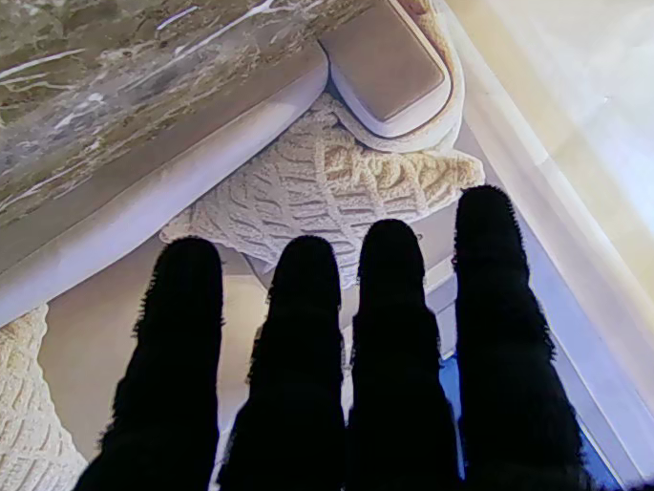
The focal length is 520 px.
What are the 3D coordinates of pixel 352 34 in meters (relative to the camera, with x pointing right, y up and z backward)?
(0.026, 0.206, -0.493)

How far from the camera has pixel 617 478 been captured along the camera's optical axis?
0.455m

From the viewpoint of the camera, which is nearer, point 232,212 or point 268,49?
point 268,49

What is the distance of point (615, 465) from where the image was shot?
0.456m

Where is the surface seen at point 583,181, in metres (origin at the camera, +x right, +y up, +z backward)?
(0.243, 0.061, -0.468)

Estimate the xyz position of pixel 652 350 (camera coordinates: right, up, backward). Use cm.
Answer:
(29.7, -9.5, -45.6)

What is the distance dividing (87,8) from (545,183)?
394 mm

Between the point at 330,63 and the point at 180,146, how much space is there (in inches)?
6.53

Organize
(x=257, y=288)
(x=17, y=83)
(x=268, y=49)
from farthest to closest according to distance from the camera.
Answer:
(x=257, y=288)
(x=268, y=49)
(x=17, y=83)

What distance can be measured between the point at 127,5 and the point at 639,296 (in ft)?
1.529

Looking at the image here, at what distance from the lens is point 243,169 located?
52.1 centimetres

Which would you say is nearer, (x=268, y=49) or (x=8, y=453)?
(x=268, y=49)

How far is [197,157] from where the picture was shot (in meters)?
0.512

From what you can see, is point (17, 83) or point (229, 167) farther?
point (229, 167)

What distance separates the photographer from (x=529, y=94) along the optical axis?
0.477 metres

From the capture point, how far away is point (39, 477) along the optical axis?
1.675ft

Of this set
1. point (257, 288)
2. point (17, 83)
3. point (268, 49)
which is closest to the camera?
point (17, 83)

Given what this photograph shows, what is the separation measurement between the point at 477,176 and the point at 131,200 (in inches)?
13.09

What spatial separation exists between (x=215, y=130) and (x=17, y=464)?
13.79 inches

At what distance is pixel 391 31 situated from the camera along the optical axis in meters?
0.489

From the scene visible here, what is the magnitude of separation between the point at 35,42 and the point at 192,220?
0.960 feet

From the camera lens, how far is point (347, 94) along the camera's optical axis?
497mm

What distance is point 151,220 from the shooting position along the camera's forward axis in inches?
20.77
